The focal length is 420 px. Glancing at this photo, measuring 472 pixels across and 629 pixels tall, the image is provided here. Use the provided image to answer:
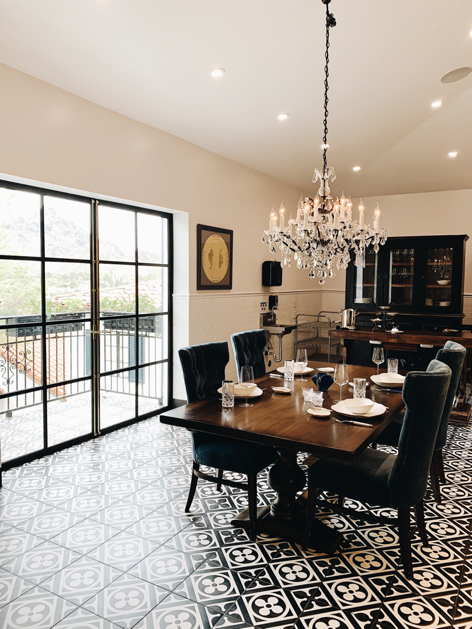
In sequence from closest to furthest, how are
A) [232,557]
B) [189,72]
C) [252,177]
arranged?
[232,557]
[189,72]
[252,177]

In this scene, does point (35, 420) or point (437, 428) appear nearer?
point (437, 428)

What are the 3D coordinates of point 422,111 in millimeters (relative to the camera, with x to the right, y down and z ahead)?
(1675, -1827, 3820)

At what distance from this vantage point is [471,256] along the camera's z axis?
262 inches

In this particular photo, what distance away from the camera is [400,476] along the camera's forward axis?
6.64ft

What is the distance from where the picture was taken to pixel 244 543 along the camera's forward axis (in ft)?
7.64

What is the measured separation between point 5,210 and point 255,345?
2.19 meters

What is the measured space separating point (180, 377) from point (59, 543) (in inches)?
99.9

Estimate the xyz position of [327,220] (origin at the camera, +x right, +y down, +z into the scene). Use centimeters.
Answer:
(59, -61, 274)

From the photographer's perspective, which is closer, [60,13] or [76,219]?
[60,13]

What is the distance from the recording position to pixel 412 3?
2.30 meters

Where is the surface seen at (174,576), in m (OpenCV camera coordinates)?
(-0.30, 1.26, 2.04)

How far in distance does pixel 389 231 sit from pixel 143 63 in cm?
542

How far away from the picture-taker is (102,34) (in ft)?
8.38

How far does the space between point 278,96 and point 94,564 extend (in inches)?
137

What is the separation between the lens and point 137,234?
4.29 metres

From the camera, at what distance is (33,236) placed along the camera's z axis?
3.34 metres

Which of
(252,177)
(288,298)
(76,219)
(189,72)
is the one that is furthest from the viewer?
(288,298)

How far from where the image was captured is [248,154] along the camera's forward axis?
5023 millimetres

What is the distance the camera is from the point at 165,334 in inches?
186

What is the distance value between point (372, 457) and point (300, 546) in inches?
24.5

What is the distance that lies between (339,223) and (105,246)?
2.25 meters

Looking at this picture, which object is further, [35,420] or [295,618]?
[35,420]
